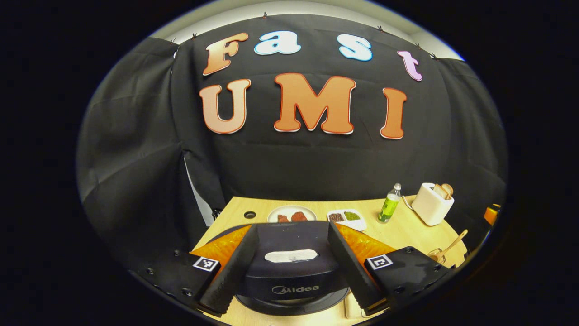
green bottle (x, y): 390,209
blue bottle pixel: not in view
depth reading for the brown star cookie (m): brown star cookie not visible
the surface at 390,230 camera range (m): 0.44
